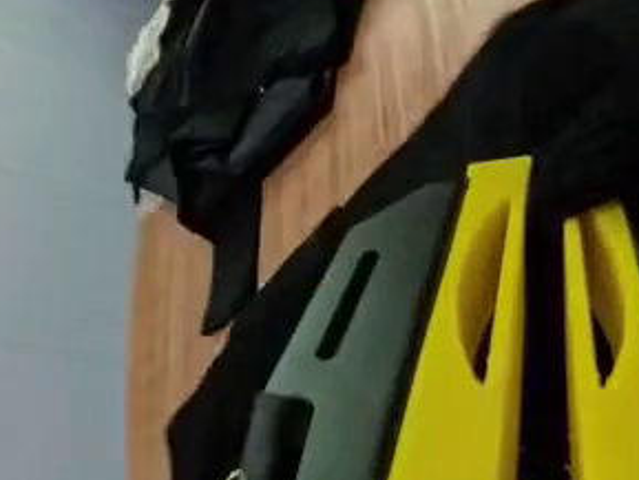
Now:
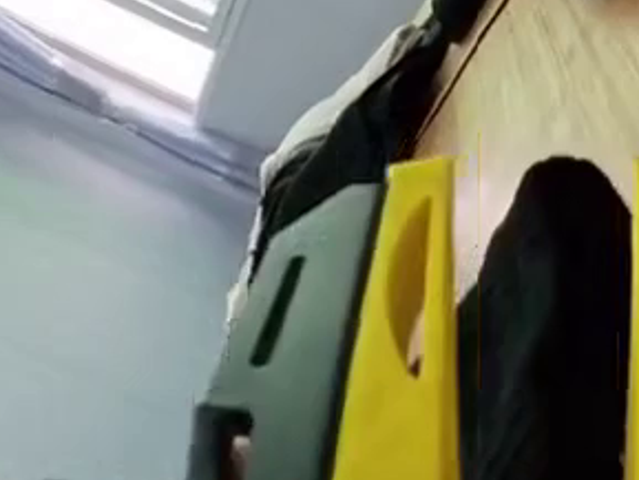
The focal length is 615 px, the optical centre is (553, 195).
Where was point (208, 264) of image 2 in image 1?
[93, 31]
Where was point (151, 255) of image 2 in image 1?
[31, 23]
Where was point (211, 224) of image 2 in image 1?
out of view
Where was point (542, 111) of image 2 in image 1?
out of view
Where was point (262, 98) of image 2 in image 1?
out of view
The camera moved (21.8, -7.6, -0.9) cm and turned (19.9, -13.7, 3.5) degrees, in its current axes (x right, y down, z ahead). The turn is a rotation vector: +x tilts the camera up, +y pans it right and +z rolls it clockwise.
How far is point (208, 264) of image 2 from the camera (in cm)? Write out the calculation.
Match in image 1: (93, 31)
Lens distortion: too large to triangulate
Depth: about 245.1 cm
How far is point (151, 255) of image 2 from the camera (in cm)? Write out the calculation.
Match in image 1: (31, 23)
Lens distortion: too large to triangulate
Depth: about 228.8 cm
